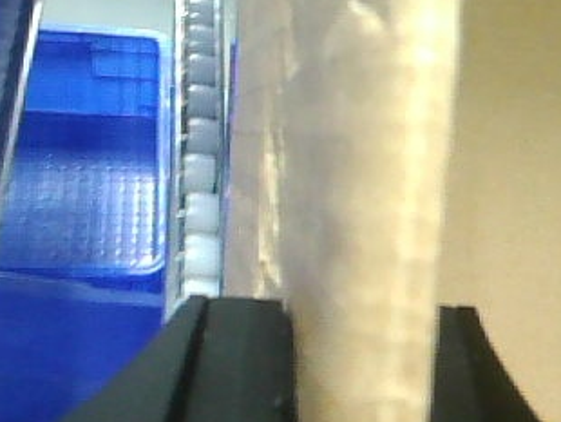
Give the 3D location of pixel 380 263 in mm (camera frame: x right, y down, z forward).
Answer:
(9, 5, 78)

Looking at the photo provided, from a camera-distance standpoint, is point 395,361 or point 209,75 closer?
point 395,361

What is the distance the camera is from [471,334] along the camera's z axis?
0.354 ft

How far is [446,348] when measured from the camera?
104 millimetres

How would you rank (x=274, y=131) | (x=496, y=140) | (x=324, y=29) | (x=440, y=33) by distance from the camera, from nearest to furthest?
(x=440, y=33), (x=324, y=29), (x=274, y=131), (x=496, y=140)

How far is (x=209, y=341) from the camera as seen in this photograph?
0.358ft

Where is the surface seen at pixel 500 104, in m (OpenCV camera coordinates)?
(0.081, -0.039, 0.324)

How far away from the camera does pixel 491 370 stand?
0.100 meters

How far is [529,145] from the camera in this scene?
32.7cm

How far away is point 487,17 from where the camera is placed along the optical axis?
1.044 feet

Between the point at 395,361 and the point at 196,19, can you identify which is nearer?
the point at 395,361

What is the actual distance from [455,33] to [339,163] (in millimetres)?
19

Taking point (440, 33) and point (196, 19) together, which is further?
point (196, 19)

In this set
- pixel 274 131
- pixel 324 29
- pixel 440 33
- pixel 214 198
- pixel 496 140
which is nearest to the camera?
pixel 440 33

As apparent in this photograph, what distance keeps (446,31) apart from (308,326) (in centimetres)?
3.9

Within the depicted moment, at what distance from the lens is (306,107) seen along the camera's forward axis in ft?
0.360

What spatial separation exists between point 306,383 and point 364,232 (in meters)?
0.023

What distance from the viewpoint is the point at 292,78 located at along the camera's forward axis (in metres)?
0.121

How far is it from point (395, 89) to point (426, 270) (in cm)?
1.6

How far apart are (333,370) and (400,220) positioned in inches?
0.73

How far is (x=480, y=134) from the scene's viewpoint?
0.324 metres

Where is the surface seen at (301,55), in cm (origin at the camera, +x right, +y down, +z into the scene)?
(0.3, -2.0, 11.5)
